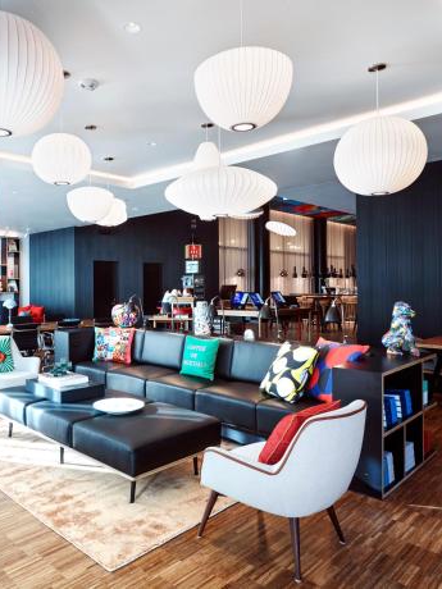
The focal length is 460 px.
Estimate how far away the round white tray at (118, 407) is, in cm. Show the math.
Endpoints: (92, 406), (145, 406)
Real span ≈ 40.8 cm
Span in pixels = 145 - 92 = 53 px
Distance from the camera = focal length * real span / span in pixels = 460 * 40.8 / 53 = 354.1 cm
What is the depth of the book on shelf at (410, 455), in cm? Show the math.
Endpoints: (409, 441), (409, 472)
Real span ≈ 23.1 cm
Span in pixels = 472 - 441 = 31 px
Distance from the camera = focal length * real span / span in pixels = 460 * 23.1 / 31 = 342.8 cm
